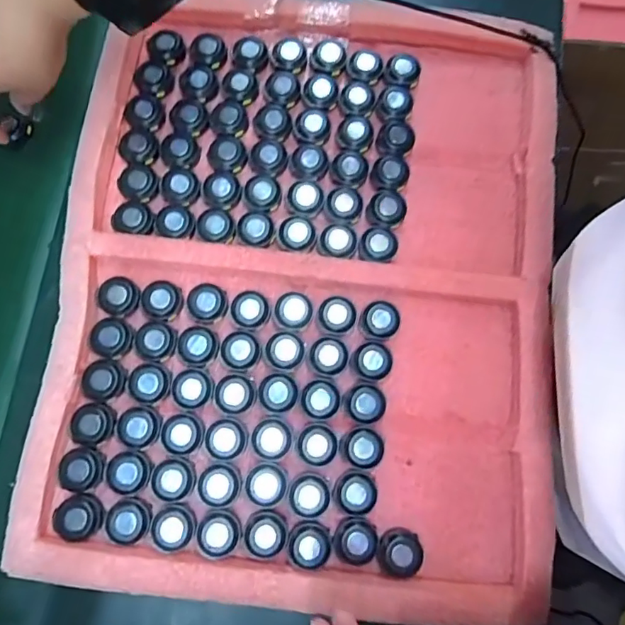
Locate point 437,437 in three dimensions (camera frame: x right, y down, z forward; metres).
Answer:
(0.090, 0.090, 0.362)

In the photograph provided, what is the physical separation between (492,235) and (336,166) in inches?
5.34

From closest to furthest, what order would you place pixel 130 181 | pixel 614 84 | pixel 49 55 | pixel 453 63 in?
pixel 49 55 < pixel 130 181 < pixel 453 63 < pixel 614 84

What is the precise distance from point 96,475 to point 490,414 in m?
0.282

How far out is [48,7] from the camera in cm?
29.3

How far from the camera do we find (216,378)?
0.357 metres

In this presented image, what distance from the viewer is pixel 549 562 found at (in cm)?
34.0

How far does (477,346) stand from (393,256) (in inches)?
3.65

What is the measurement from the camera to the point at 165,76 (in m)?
0.403

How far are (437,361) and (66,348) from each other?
0.881 feet

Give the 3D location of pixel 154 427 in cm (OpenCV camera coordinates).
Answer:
(-11.0, 8.0, 34.6)

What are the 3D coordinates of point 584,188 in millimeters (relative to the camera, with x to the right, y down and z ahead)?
(471, -215, 864)

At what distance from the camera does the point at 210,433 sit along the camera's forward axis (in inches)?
13.62

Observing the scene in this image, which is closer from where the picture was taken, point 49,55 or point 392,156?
point 49,55

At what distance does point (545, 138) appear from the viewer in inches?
15.84

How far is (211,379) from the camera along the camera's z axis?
0.358 meters

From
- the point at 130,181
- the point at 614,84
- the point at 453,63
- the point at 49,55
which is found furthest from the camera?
the point at 614,84

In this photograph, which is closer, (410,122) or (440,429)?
(440,429)

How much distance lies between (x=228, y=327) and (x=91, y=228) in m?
0.127

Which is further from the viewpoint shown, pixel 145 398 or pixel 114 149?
pixel 114 149

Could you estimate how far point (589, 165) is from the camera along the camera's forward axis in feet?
2.667

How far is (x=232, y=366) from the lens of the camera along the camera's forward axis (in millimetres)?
356
